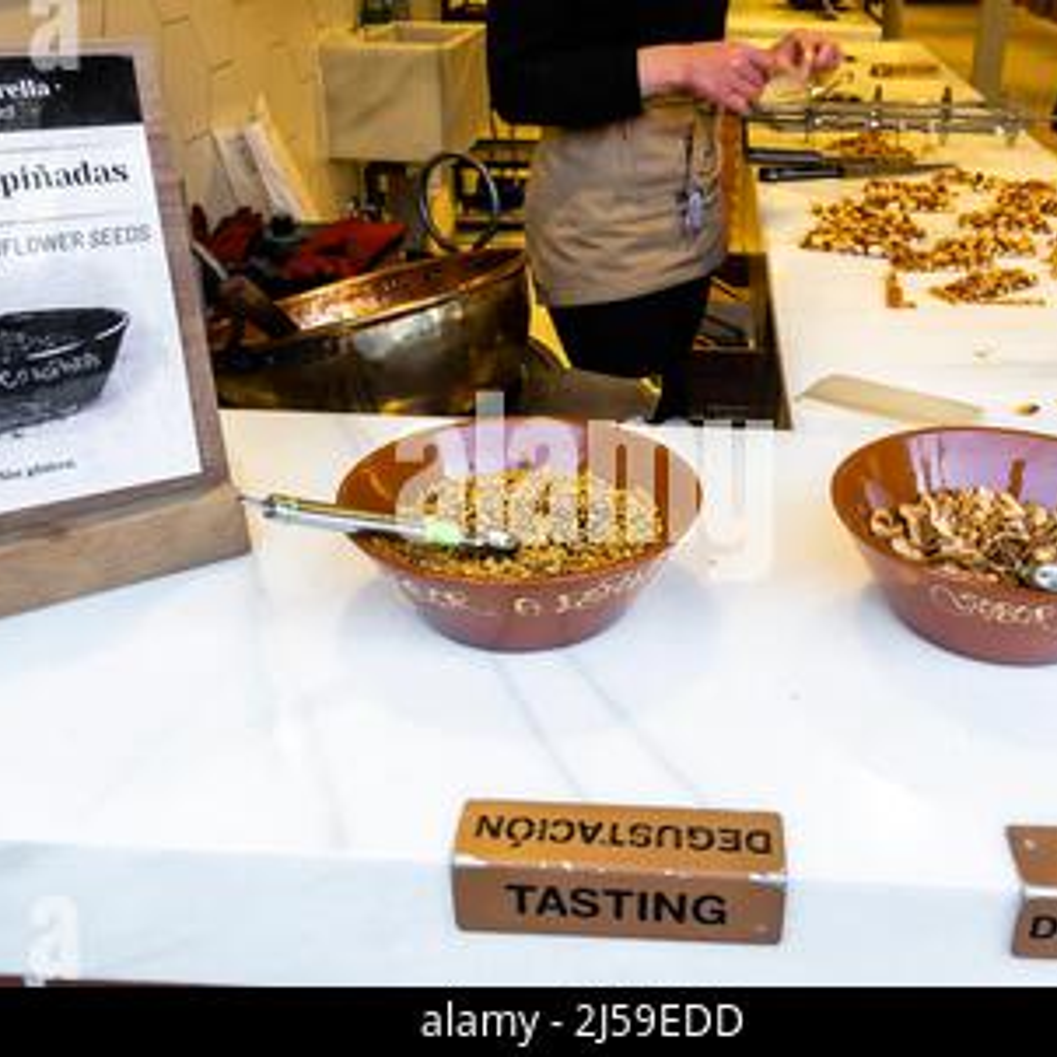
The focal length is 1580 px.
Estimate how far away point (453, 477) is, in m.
1.06
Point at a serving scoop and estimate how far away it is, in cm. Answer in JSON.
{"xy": [379, 523], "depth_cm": 97.7}
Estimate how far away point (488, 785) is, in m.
0.87
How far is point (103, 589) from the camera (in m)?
1.04
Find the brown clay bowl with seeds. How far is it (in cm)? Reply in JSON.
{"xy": [1034, 484], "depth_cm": 106.0}
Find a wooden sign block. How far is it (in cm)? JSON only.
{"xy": [621, 873], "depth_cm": 81.7}
